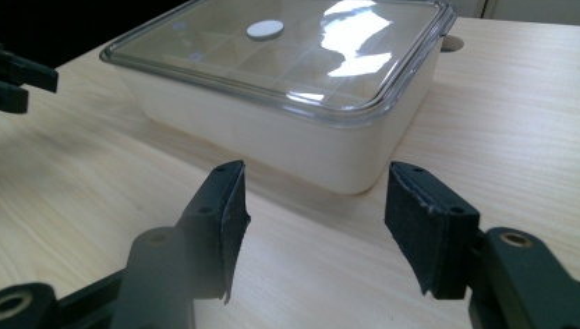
| the point at (205,315) distance to camera | 18.8 cm |
| the point at (463,11) depth from viewpoint | 131.5 cm |
| viewer distance to the point at (34,151) | 34.7 cm |
| spatial distance the point at (34,151) to the point at (222,314) | 31.9 cm |
| distance camera to the point at (490,312) | 6.4 cm |
